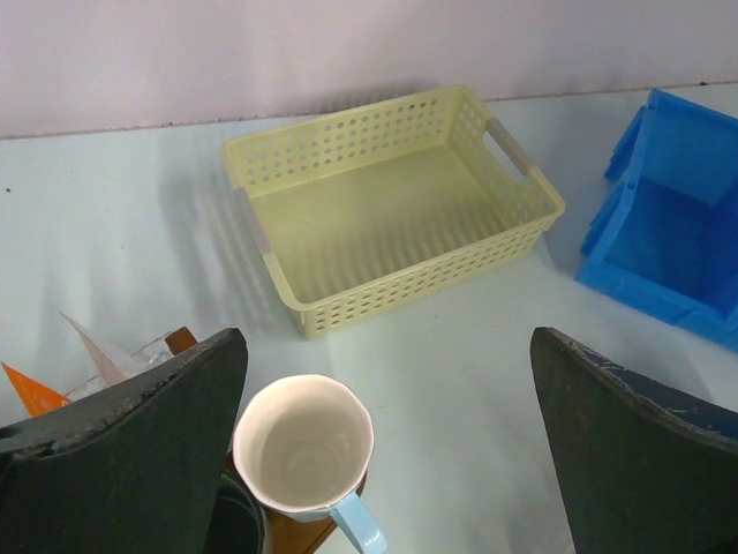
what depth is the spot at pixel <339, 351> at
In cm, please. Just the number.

48.1

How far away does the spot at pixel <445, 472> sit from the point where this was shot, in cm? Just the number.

42.7

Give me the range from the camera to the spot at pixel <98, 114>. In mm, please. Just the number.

608

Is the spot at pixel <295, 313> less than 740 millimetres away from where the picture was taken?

Yes.

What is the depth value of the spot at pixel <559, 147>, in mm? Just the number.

658

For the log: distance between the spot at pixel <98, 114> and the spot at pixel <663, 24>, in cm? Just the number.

75.1

